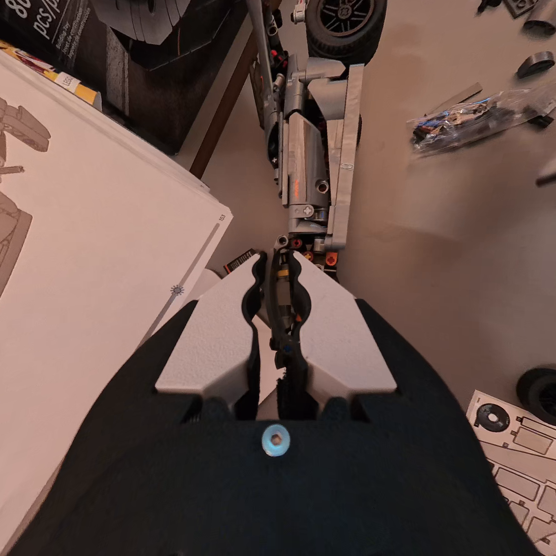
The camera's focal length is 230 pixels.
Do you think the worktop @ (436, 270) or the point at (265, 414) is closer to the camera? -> the worktop @ (436, 270)
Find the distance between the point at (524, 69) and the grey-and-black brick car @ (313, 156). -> 22.9 cm
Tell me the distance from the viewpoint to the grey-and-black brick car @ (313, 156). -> 13.3 cm
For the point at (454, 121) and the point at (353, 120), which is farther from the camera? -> the point at (454, 121)
